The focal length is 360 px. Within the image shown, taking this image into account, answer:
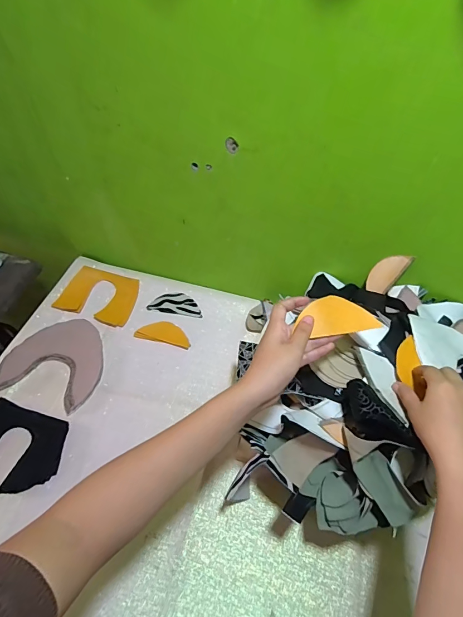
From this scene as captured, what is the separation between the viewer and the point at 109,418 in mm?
643

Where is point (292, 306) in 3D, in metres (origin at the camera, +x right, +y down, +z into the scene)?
(0.073, -0.002, 0.427)

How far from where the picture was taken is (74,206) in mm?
753

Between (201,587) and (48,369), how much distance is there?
1.455 ft

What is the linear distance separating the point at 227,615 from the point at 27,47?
816 mm

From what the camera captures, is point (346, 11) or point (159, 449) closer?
point (159, 449)

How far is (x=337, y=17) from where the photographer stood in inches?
15.79

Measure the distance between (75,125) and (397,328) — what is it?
585 millimetres

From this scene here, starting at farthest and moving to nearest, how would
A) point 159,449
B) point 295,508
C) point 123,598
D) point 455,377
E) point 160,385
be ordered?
point 160,385 → point 123,598 → point 295,508 → point 455,377 → point 159,449

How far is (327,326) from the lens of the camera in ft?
1.36

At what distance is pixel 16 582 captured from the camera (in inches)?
9.55

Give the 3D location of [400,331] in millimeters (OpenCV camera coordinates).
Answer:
(232, 32, 478)

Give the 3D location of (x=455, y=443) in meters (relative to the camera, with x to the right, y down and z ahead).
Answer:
(0.212, 0.128, 0.326)

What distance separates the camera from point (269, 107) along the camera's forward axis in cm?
49.2

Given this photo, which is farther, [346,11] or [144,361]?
[144,361]

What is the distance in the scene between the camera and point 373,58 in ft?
1.38

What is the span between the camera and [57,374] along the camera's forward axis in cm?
67.9

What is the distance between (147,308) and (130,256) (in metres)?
0.12

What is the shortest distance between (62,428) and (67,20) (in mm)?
592

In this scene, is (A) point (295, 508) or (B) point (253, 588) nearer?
(A) point (295, 508)

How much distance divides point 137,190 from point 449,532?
25.61 inches

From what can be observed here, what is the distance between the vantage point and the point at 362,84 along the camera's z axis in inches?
17.52

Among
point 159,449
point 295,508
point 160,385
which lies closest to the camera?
point 159,449
